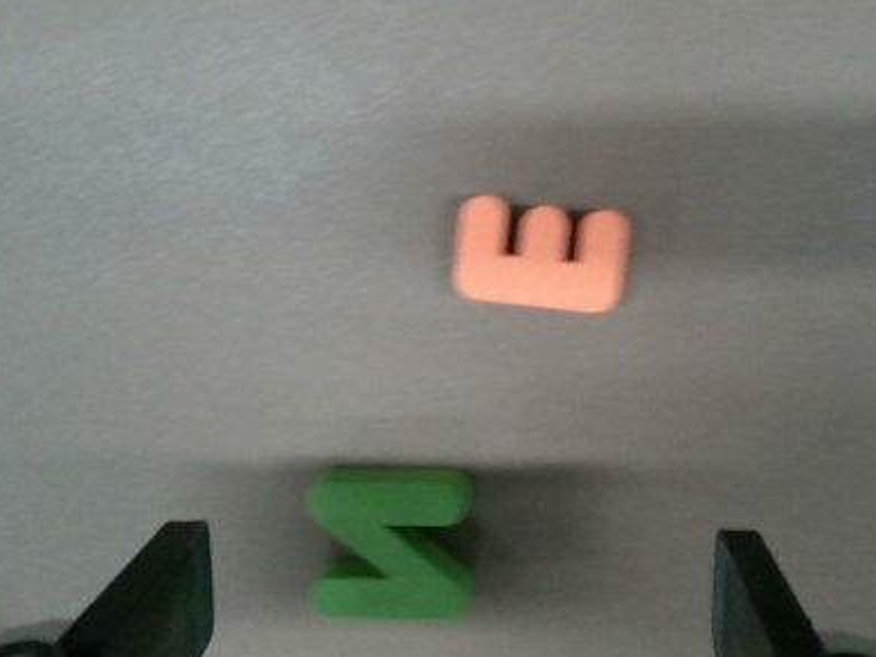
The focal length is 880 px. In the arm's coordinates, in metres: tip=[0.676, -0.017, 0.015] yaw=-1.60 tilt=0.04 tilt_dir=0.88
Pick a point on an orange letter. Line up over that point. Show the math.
Orange letter: at (539, 275)
Spot straight below the gripper: (471, 534)
Offset right in the image ≈ 0.014 m
Offset up in the image ≈ 0.054 m
Image right, in the arm's axes = (cos(yaw), sin(yaw)) = (cos(-1.60), sin(-1.60)) = (-0.029, -1.000)
Image up, in the arm's axes = (-sin(yaw), cos(yaw)) = (1.000, -0.029)
Move = offset right * image right + offset up * image up = 0.014 * (-0.029, -1.000) + 0.054 * (1.000, -0.029) = (0.054, -0.016) m
New position = tip + move = (0.676, -0.017) + (0.054, -0.016) = (0.730, -0.033) m
Distance to move = sqrt(0.054^2 + (-0.016)^2) = 0.056 m
Lined up already (within 0.02 m)? 0.056 >= 0.02, so no
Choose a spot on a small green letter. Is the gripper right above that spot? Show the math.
Small green letter: at (404, 574)
Spot straight below the gripper: (471, 534)
Offset right in the image ≈ -0.014 m
Offset up in the image ≈ -0.005 m
Image right, in the arm's axes = (cos(yaw), sin(yaw)) = (cos(-1.60), sin(-1.60)) = (-0.029, -1.000)
Image up, in the arm's axes = (-sin(yaw), cos(yaw)) = (1.000, -0.029)
Move = offset right * image right + offset up * image up = -0.014 * (-0.029, -1.000) + (-0.005) * (1.000, -0.029) = (-0.005, 0.014) m
New position = tip + move = (0.676, -0.017) + (-0.005, 0.014) = (0.671, -0.003) m
Distance to move = sqrt((-0.005)^2 + 0.014^2) = 0.015 m
Lined up (within 0.02 m)? 0.015 < 0.02, so yes
